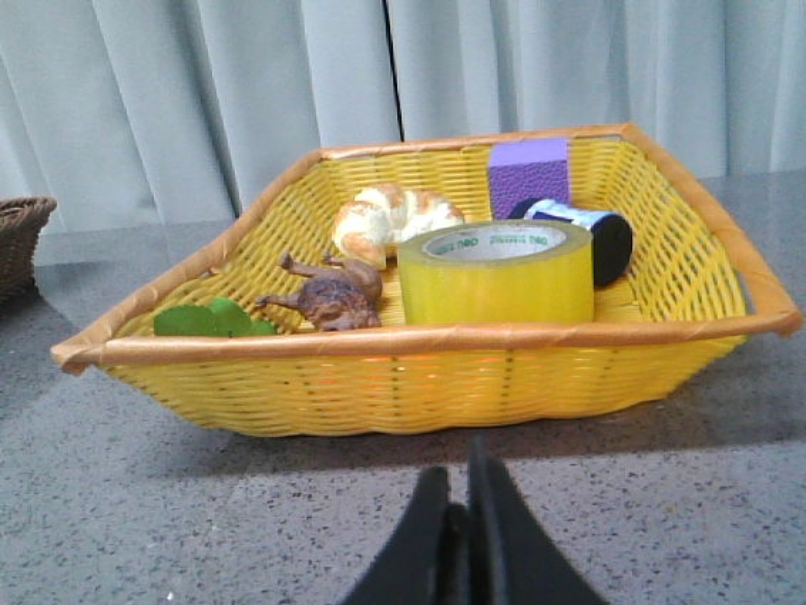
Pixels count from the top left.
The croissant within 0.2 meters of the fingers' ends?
No.
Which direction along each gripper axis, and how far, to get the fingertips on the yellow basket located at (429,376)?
0.013 meters left, 0.046 meters down and 0.155 meters forward.
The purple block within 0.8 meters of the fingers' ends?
Yes.
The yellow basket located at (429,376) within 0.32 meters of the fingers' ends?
Yes.
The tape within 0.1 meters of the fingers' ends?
No.
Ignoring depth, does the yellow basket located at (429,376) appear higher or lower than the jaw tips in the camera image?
Higher.
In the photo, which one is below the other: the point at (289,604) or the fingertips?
The point at (289,604).
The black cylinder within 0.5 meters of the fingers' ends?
Yes.
